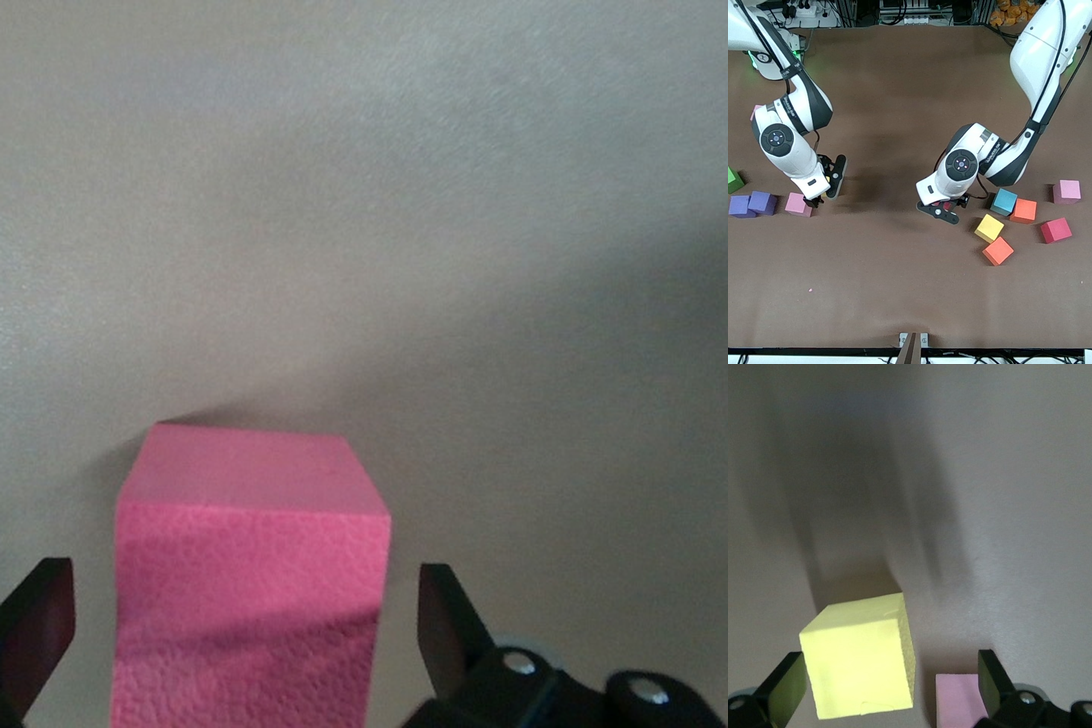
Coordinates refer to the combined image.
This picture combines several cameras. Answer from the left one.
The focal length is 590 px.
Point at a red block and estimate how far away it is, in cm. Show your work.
Position in the image: (250, 592)
Opposite edges: (115, 575), (384, 582)
Size in pixels = sqrt((384 - 115)^2 + (582 - 575)^2) = 269 px
Actual size ≈ 5.9 cm
Depth = focal length * actual size / size in pixels = 590 * 5.9 / 269 = 12.9 cm
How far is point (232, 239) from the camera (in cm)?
17.1
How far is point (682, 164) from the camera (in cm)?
17.6
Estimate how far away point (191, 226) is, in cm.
16.9
